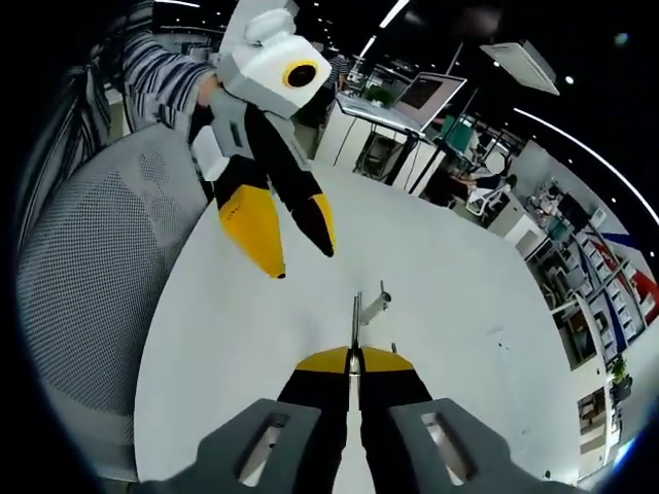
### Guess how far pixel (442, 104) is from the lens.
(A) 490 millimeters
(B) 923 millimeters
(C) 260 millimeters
A

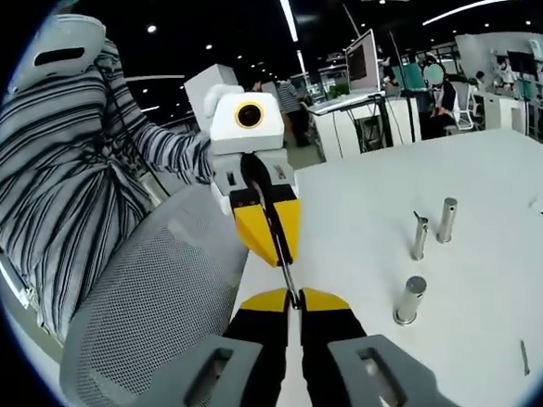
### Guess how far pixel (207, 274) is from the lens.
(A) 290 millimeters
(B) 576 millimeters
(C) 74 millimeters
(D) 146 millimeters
A

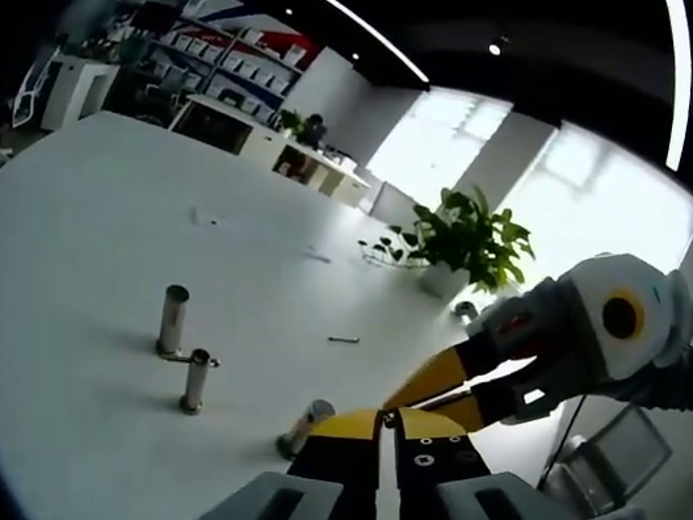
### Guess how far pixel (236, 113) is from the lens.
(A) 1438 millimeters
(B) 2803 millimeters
B

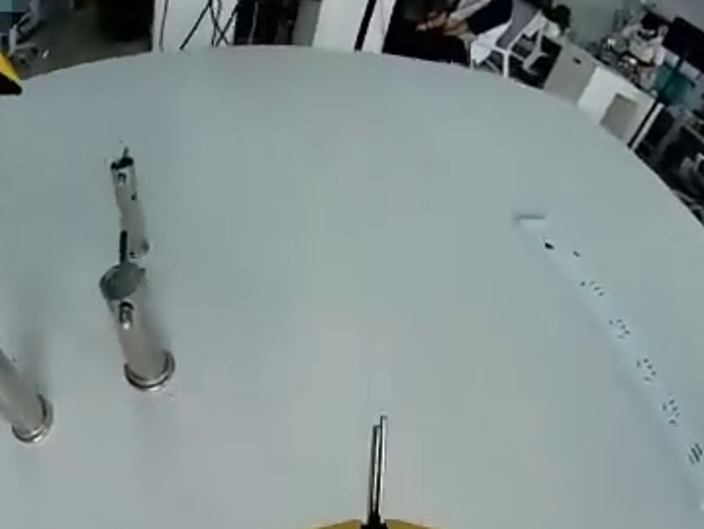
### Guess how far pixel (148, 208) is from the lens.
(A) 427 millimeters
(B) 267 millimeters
B

